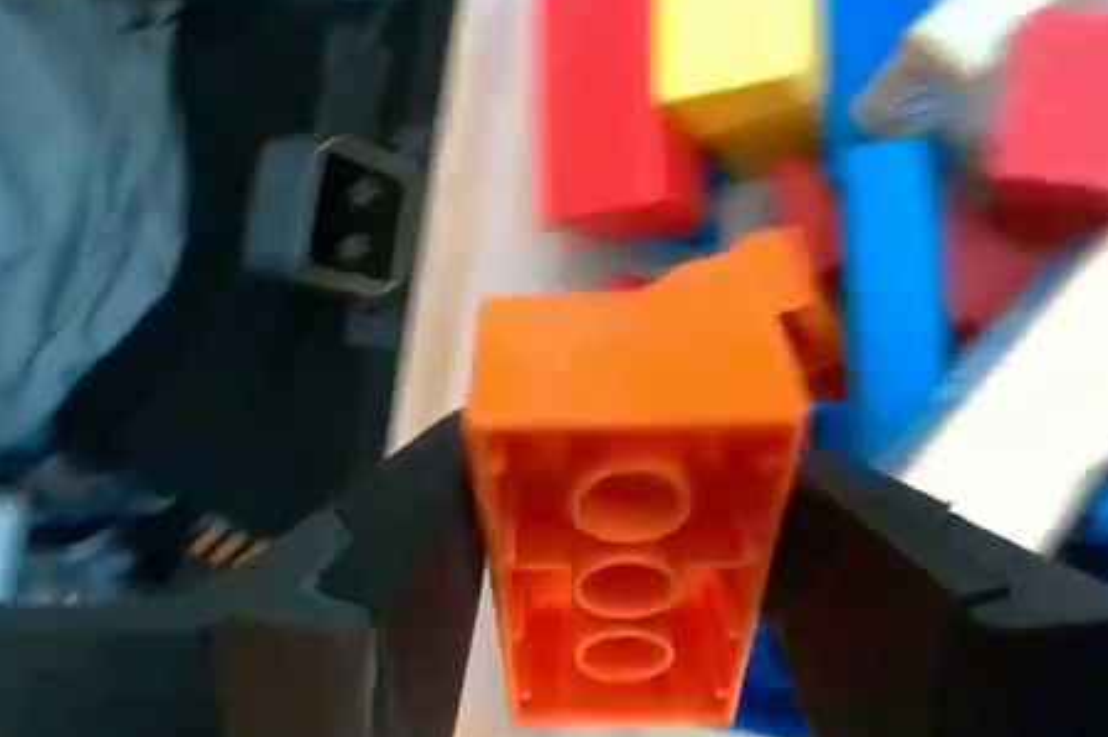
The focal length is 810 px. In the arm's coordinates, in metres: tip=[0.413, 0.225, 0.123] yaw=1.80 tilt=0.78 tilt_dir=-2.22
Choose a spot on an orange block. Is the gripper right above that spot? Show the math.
Orange block: at (636, 473)
Going straight down, the gripper lands at: (827, 464)
Error right in the image ≈ 0.014 m (as if seen from straight overhead; perspective puts the point's pixel left of the landing spot)
Error up in the image ≈ -0.004 m
Image right, in the arm's axes = (cos(yaw), sin(yaw)) = (cos(1.80), sin(1.80)) = (-0.227, 0.974)
Image up, in the arm's axes = (-sin(yaw), cos(yaw)) = (-0.974, -0.227)
Move = error right * image right + error up * image up = 0.014 * (-0.227, 0.974) + (-0.004) * (-0.974, -0.227) = (0.001, 0.015) m
Target = tip + move = (0.413, 0.225) + (0.001, 0.015) = (0.414, 0.240) m
Distance to move = sqrt(0.001^2 + 0.015^2) = 0.015 m
Lined up (within 0.02 m)? 0.015 < 0.02, so yes
